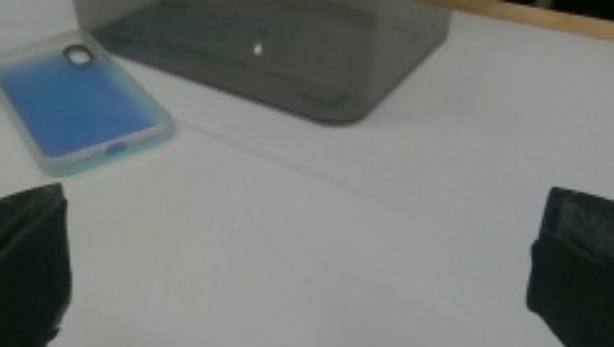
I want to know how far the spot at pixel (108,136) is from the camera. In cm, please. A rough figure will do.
around 29 cm
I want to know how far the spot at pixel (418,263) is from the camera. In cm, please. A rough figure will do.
around 22 cm
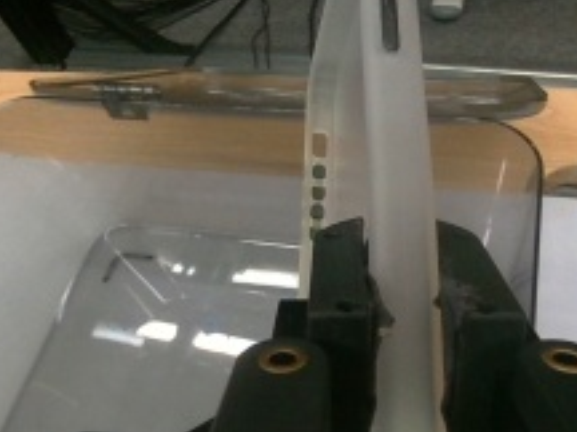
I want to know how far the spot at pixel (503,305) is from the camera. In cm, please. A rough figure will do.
around 8 cm
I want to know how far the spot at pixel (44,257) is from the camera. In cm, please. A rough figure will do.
around 30 cm
